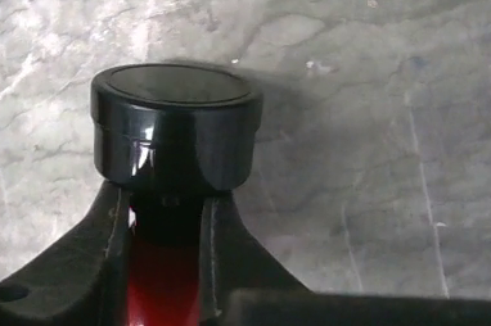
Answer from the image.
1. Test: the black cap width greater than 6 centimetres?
No.
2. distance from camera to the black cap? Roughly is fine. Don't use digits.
Twelve centimetres.
